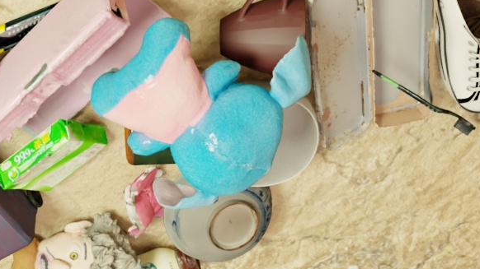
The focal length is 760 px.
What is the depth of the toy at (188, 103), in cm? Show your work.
Opposite edges: (90, 90), (310, 90)
Actual size ≈ 21.9 cm
Size in pixels = 310 - 90 = 220 px
Distance = focal length · actual size / size in pixels = 760 · 21.9 / 220 = 75.7 cm
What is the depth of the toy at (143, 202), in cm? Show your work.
Opposite edges: (157, 166), (134, 237)
Actual size ≈ 9.3 cm
Size in pixels = √((157 - 134)² + (237 - 166)²) = 75 px
Distance = focal length · actual size / size in pixels = 760 · 9.3 / 75 = 94.2 cm
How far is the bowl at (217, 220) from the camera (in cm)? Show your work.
Opposite edges: (167, 235), (271, 209)
Actual size ≈ 13.3 cm
Size in pixels = √((271 - 167)² + (235 - 209)²) = 107 px
Distance = focal length · actual size / size in pixels = 760 · 13.3 / 107 = 94.5 cm
